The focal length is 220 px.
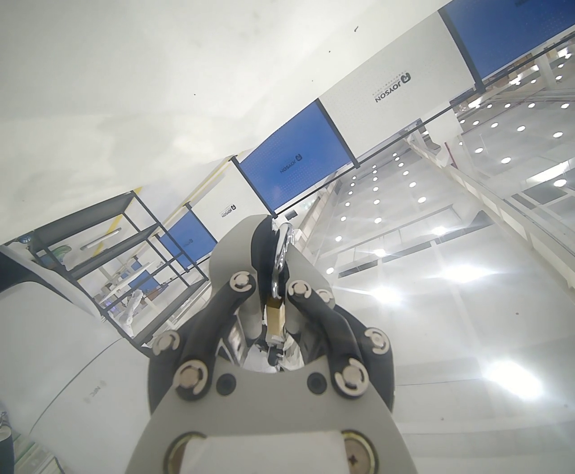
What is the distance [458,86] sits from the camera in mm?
2036

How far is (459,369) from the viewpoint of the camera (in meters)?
3.102

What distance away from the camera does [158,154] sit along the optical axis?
0.234m

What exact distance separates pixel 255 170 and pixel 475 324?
432.9 cm

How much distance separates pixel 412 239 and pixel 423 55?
4162 millimetres

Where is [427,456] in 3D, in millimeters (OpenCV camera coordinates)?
(2104, 3109, 2706)

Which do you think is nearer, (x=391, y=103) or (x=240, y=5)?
(x=240, y=5)

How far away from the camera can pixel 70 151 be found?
5.30 inches

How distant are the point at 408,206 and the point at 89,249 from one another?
274.57 inches

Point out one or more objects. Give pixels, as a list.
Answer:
- lock [274, 318]

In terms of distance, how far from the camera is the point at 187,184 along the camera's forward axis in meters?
3.342

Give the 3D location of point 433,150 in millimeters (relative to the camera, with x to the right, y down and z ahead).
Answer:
(4674, -2620, 6276)

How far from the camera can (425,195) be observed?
5.881m

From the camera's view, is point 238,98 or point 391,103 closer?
point 238,98

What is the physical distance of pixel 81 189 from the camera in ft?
0.639

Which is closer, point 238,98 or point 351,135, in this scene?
point 238,98

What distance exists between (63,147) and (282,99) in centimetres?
30.1

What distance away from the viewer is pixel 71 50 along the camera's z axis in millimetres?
78
